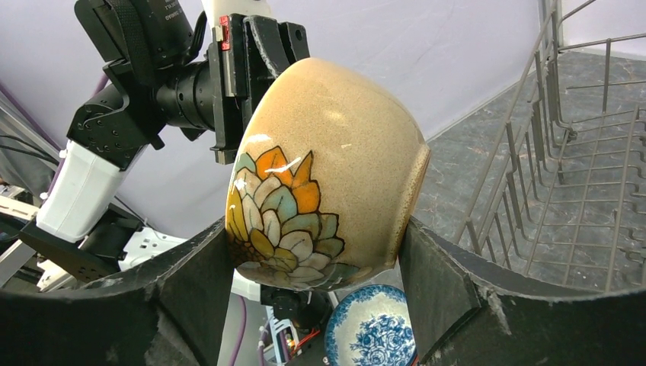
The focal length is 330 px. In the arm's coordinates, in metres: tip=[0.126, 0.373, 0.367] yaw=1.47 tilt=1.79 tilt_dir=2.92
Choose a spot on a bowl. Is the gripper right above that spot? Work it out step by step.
Bowl: pixel (330, 164)
Where the gripper would land: (317, 221)
Error right in the image ≈ 0.023 m
Error up in the image ≈ -0.015 m (measured parallel to the ground, though from here the point appears above the landing spot)
Image right, in the arm's axes = (cos(yaw), sin(yaw)) = (cos(1.47), sin(1.47)) = (0.101, 0.995)
Image up, in the arm's axes = (-sin(yaw), cos(yaw)) = (-0.995, 0.101)
Move = error right × image right + error up × image up = 0.023 × (0.101, 0.995) + (-0.015) × (-0.995, 0.101) = (0.017, 0.021) m
Target = tip + move = (0.126, 0.373) + (0.017, 0.021) = (0.143, 0.394) m
Distance to move = √(0.017² + 0.021²) = 0.027 m
Lined up (within 0.02 m)? 0.027 ≥ 0.02, so no
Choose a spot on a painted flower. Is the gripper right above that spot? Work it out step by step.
Painted flower: pixel (283, 238)
Where the gripper would land: (317, 221)
Error right in the image ≈ -0.002 m
Error up in the image ≈ -0.028 m
Image right, in the arm's axes = (cos(yaw), sin(yaw)) = (cos(1.47), sin(1.47)) = (0.101, 0.995)
Image up, in the arm's axes = (-sin(yaw), cos(yaw)) = (-0.995, 0.101)
Move = error right × image right + error up × image up = -0.002 × (0.101, 0.995) + (-0.028) × (-0.995, 0.101) = (0.028, -0.005) m
Target = tip + move = (0.126, 0.373) + (0.028, -0.005) = (0.154, 0.368) m
Distance to move = √(0.028² + (-0.005)²) = 0.028 m
Lined up (within 0.02 m)? 0.028 ≥ 0.02, so no
